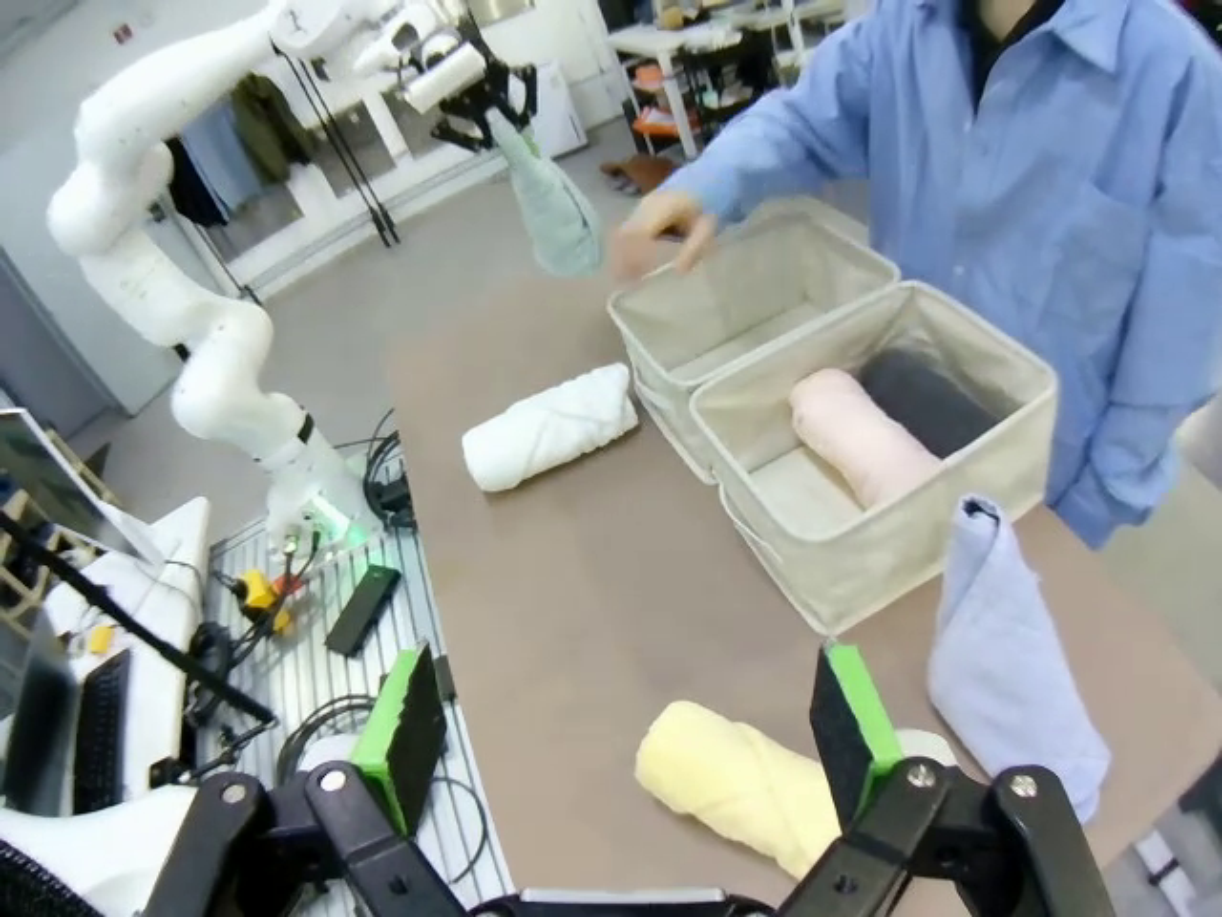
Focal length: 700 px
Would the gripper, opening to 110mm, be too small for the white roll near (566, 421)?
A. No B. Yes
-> A
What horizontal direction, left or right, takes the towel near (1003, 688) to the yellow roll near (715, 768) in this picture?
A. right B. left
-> B
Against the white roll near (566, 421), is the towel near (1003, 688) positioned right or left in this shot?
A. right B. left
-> A
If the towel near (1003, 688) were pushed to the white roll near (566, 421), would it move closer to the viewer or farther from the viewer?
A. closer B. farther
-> B
